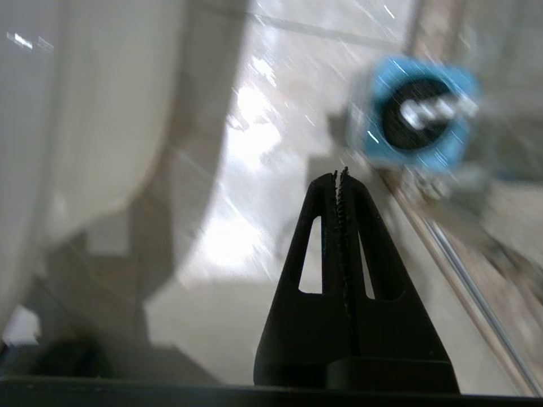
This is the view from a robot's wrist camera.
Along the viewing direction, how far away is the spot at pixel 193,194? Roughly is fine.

55 cm

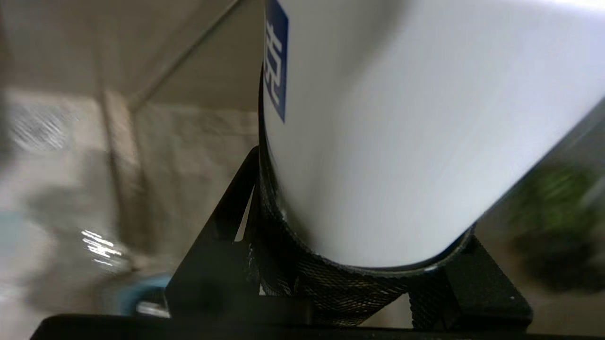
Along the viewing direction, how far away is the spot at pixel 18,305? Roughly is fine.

54 cm

